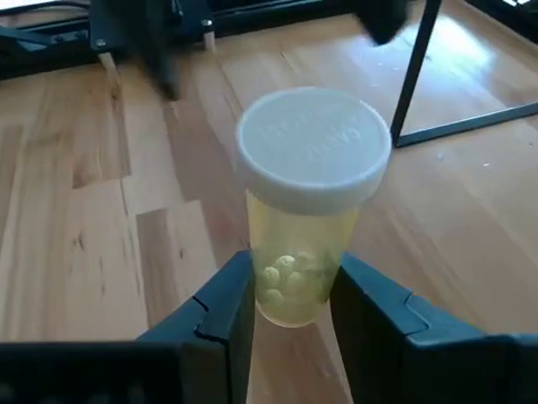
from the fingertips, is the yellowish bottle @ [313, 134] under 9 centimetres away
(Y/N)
Y.
